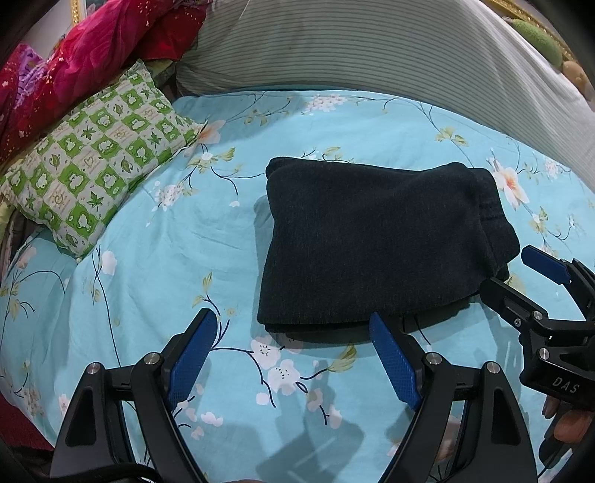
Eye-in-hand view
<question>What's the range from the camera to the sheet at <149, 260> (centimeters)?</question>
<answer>21.8 centimeters.</answer>
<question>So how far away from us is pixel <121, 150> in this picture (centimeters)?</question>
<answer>It's roughly 24.7 centimeters from the lens.</answer>
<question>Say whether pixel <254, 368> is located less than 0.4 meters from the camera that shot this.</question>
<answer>Yes</answer>
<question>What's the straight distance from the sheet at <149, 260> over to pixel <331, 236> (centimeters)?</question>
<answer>Straight line: 19.6 centimeters.</answer>
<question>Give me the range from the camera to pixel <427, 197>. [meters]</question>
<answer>It's about 0.156 meters away.</answer>
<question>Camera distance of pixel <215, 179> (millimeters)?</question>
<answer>282 millimeters or so.</answer>
